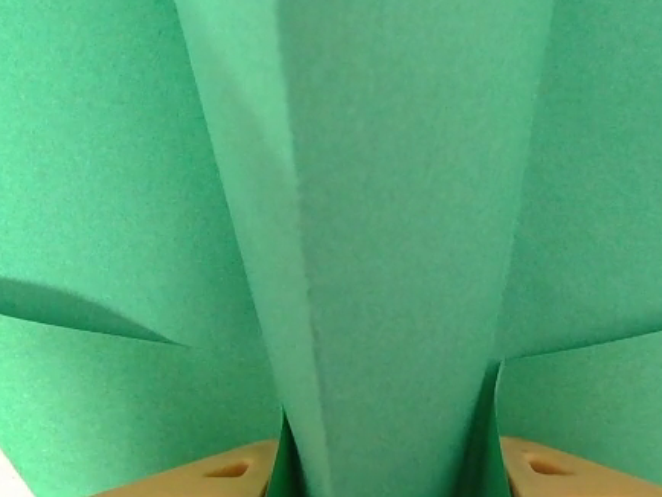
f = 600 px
[request] How far off is pixel [209, 186] from whoever took this picture (inches)? Digits only.
[reply] 3.3
[request] From pixel [624, 433], how far is pixel [72, 25] (inches)? Digits only.
[reply] 3.8
[request] At what distance from the camera does pixel [72, 25] appear (inches)? Digits only.
[reply] 3.3
